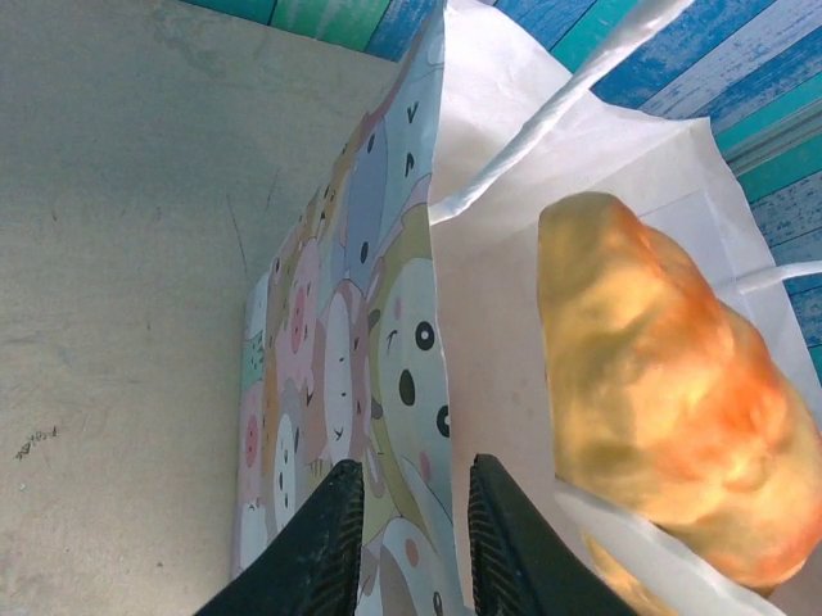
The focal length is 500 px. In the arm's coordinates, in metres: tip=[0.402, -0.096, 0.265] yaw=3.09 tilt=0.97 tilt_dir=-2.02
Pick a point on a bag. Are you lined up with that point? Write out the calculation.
Bag: pixel (373, 294)
Spot straight below the gripper: (416, 482)
Error right in the image ≈ -0.002 m
Error up in the image ≈ 0.046 m
Image right, in the arm's axes = (cos(yaw), sin(yaw)) = (cos(3.09), sin(3.09)) = (-0.999, 0.052)
Image up, in the arm's axes = (-sin(yaw), cos(yaw)) = (-0.052, -0.999)
Move = error right × image right + error up × image up = -0.002 × (-0.999, 0.052) + 0.046 × (-0.052, -0.999) = (0.000, -0.046) m
Goal = tip + move = (0.402, -0.096) + (0.000, -0.046) = (0.402, -0.142) m
Length of the move = √(0.000² + (-0.046)²) = 0.046 m
Lined up (within 0.02 m)? 0.046 ≥ 0.02, so no
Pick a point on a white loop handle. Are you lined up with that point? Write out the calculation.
White loop handle: pixel (578, 84)
Spot straight below the gripper: (416, 482)
Error right in the image ≈ 0.021 m
Error up in the image ≈ 0.080 m
Image right, in the arm's axes = (cos(yaw), sin(yaw)) = (cos(3.09), sin(3.09)) = (-0.999, 0.052)
Image up, in the arm's axes = (-sin(yaw), cos(yaw)) = (-0.052, -0.999)
Move = error right × image right + error up × image up = 0.021 × (-0.999, 0.052) + 0.080 × (-0.052, -0.999) = (-0.025, -0.079) m
Goal = tip + move = (0.402, -0.096) + (-0.025, -0.079) = (0.377, -0.175) m
Length of the move = √((-0.025)² + (-0.079)²) = 0.083 m
Lined up (within 0.02 m)? 0.083 ≥ 0.02, so no
